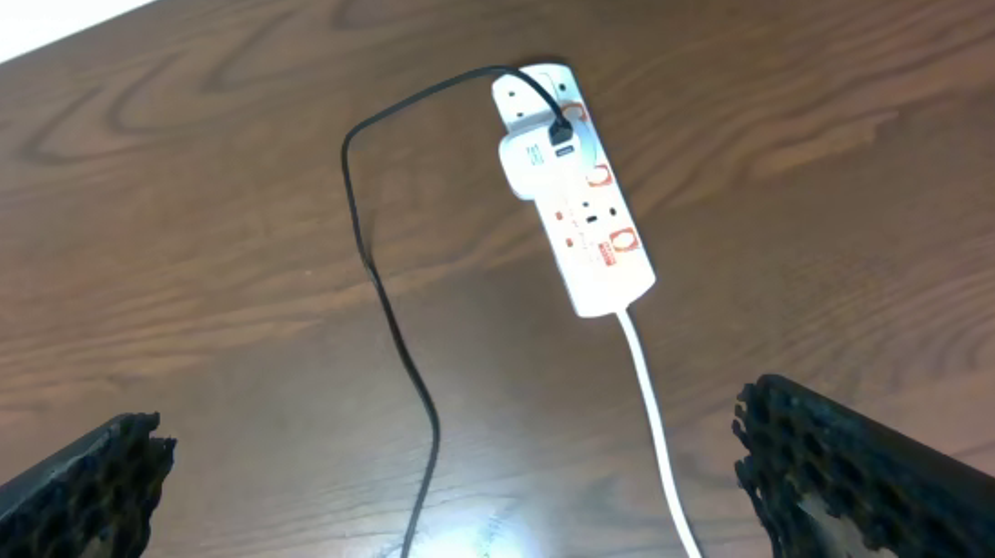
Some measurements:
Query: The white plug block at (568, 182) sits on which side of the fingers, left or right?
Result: right
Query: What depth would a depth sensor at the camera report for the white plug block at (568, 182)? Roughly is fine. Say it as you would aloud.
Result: forty-six centimetres
